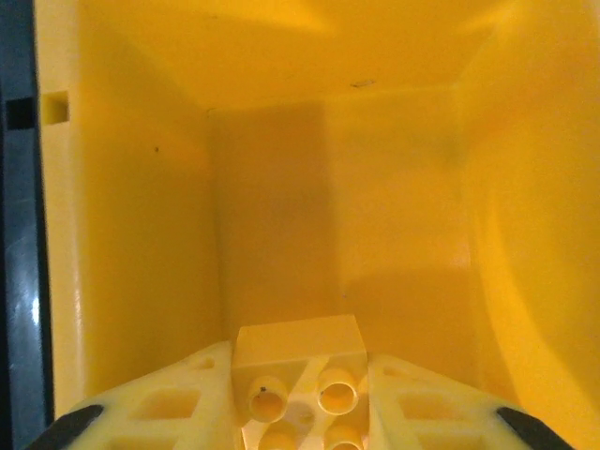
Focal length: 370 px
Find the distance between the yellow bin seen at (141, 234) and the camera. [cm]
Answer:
9.6
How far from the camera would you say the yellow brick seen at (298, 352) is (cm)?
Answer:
8.0
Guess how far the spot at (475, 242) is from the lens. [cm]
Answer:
13.5
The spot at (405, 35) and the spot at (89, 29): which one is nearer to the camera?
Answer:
spot at (89, 29)
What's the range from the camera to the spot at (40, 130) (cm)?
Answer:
7.8
